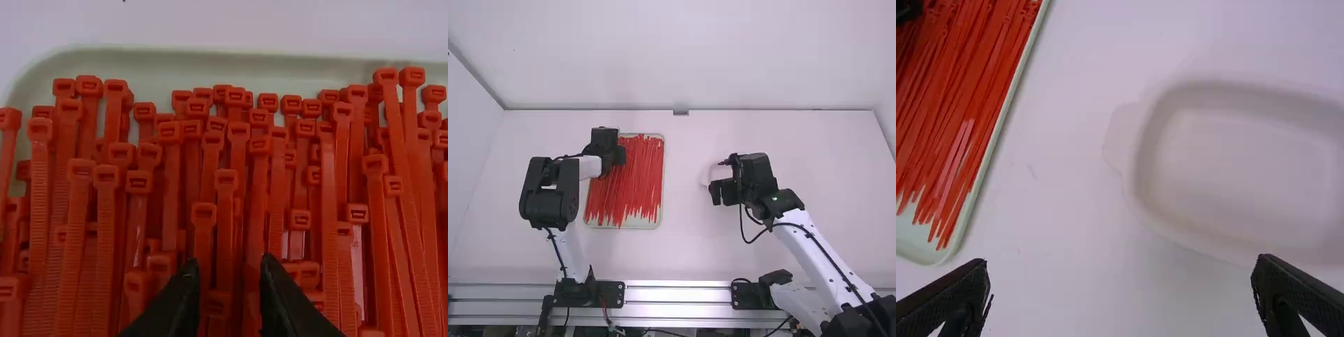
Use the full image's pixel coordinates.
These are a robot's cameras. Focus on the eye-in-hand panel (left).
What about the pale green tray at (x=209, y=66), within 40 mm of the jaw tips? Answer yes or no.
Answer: no
